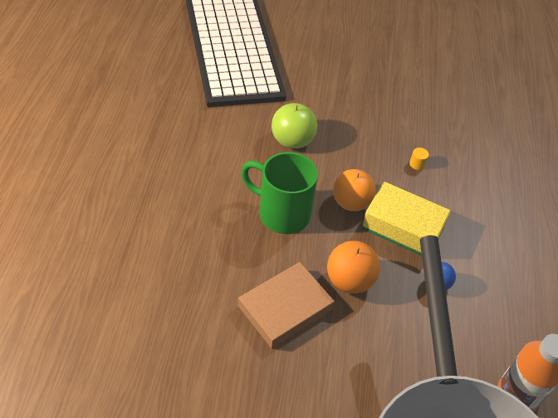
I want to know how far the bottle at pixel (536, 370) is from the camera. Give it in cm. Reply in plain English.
75.4 centimeters, roughly.
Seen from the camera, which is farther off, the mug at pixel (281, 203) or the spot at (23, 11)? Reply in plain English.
The spot at (23, 11) is deeper.
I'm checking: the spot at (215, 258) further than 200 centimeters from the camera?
no
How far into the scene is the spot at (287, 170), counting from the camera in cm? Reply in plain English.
Depth: 97.1 centimeters.
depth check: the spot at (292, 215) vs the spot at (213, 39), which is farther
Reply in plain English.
Probably the spot at (213, 39).
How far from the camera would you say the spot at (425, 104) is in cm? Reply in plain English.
116.1 centimeters or so.
